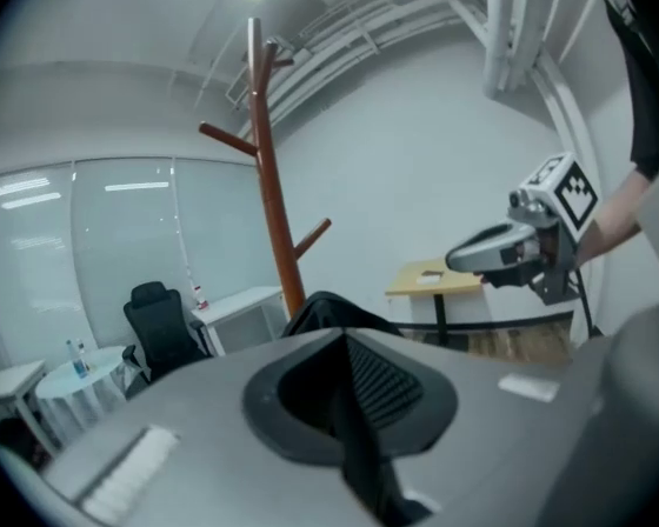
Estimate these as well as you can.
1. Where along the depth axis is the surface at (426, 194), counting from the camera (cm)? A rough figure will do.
146 cm.
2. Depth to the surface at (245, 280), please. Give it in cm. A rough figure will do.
211 cm.
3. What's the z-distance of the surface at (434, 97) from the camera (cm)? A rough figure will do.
112 cm.
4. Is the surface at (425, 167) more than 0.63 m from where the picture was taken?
Yes.
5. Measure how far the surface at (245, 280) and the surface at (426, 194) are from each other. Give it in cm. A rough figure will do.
225 cm.
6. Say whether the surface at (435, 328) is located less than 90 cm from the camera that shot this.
No.
